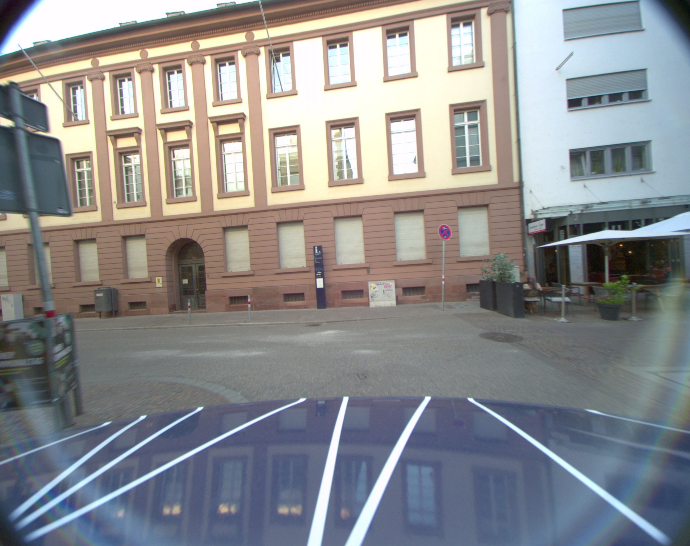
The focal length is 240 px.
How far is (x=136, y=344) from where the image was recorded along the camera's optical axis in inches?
285

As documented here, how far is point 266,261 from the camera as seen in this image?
37.0 feet

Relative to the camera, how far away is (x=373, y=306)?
411 inches

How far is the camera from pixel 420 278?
1055 cm

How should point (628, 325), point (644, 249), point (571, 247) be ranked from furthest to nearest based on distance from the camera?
point (644, 249), point (571, 247), point (628, 325)

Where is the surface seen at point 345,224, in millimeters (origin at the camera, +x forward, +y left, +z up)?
(11079, 34, 2346)

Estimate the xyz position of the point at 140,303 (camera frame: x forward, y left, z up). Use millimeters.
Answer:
(12001, 10217, -1362)

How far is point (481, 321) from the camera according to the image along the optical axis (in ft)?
23.5

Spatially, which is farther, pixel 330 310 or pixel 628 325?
pixel 330 310

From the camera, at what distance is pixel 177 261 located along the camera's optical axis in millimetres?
12530

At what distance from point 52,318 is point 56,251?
348 centimetres

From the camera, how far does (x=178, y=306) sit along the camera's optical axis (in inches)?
490

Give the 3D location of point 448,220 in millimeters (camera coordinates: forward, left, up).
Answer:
(10351, -4344, 2338)

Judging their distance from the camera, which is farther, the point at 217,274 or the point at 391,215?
the point at 217,274

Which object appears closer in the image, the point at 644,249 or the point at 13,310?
the point at 644,249

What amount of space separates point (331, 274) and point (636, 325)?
9367 mm

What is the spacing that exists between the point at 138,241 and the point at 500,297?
1617cm

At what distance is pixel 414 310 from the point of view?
377 inches

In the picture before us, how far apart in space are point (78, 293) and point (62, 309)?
1.21m

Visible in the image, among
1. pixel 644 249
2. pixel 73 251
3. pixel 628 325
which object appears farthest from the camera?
pixel 73 251

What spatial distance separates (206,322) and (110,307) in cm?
592

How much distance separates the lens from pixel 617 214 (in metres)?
9.74

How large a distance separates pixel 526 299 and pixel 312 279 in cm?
794
